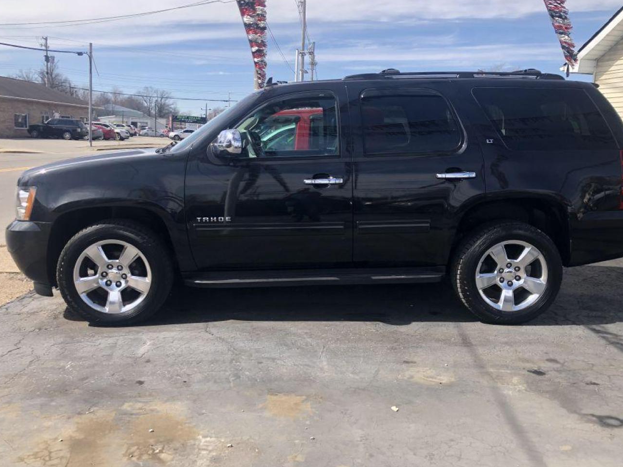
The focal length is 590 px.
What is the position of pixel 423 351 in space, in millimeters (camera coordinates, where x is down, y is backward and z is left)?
(860, -4286, -819)

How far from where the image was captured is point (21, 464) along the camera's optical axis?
2.93m

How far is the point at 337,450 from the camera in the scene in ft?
9.98

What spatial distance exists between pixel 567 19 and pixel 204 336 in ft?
43.2

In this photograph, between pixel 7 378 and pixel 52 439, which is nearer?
pixel 52 439

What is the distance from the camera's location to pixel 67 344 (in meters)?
4.42

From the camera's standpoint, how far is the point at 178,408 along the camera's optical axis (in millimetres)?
3466

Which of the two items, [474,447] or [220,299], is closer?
[474,447]

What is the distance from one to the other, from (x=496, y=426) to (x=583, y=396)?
0.73 metres

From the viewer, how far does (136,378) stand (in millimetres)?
3851

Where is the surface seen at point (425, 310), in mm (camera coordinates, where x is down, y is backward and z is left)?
(680, -5192, -1005)

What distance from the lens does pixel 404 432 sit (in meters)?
3.21

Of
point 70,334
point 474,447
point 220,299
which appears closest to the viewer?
point 474,447

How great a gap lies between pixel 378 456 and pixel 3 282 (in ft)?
15.4

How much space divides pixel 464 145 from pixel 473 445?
8.08 ft

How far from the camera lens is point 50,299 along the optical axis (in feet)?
18.2

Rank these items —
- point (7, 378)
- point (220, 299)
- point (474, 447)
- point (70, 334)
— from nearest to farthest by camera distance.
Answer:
point (474, 447)
point (7, 378)
point (70, 334)
point (220, 299)

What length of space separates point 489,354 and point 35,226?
11.7 feet

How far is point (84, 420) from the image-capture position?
3.34m

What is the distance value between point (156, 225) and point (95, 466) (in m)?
2.24

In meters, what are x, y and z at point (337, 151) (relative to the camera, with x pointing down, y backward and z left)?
(-0.65, -4.65, -0.21)

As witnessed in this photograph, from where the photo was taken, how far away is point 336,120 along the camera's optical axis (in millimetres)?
4732
